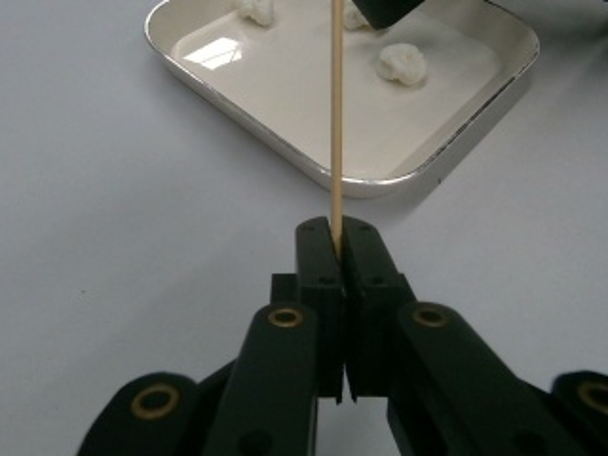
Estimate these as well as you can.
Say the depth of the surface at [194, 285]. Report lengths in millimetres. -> Approx. 142 millimetres
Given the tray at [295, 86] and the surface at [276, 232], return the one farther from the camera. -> The tray at [295, 86]
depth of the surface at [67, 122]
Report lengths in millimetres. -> Approx. 177 millimetres
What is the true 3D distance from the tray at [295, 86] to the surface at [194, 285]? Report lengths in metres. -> Approx. 0.11 metres
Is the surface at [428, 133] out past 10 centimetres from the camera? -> Yes
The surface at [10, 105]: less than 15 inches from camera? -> Yes
